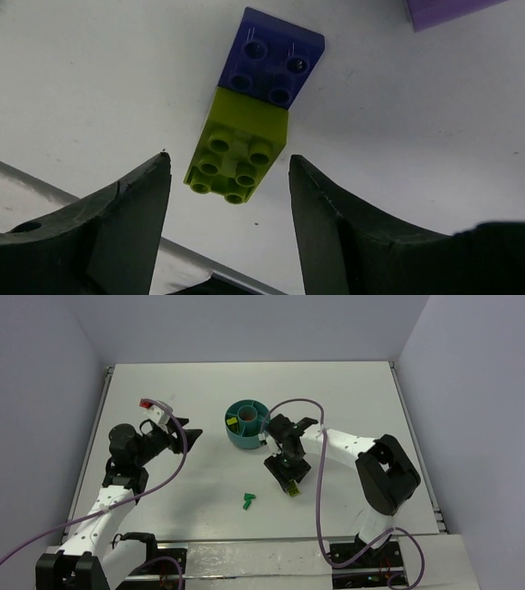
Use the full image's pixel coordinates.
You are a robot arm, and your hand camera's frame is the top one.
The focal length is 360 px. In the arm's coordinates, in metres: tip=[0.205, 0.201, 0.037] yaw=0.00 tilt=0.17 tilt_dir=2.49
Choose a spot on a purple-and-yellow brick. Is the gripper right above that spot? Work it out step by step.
Purple-and-yellow brick: pixel (258, 115)
Where the gripper would land: (228, 161)
Offset right in the image ≈ 0.011 m
Offset up in the image ≈ 0.019 m
Image right, in the arm's axes = (cos(yaw), sin(yaw)) = (cos(0.00), sin(0.00)) = (1.000, 0.000)
Image up, in the arm's axes = (-sin(yaw), cos(yaw)) = (0.000, 1.000)
Move = offset right · image right + offset up · image up = 0.011 · (1.000, 0.000) + 0.019 · (0.000, 1.000) = (0.011, 0.019) m
Goal = tip + move = (0.205, 0.201) + (0.011, 0.019) = (0.216, 0.220) m
Distance to move = √(0.011² + 0.019²) = 0.022 m
Lined up (within 0.02 m)? 0.022 ≥ 0.02, so no
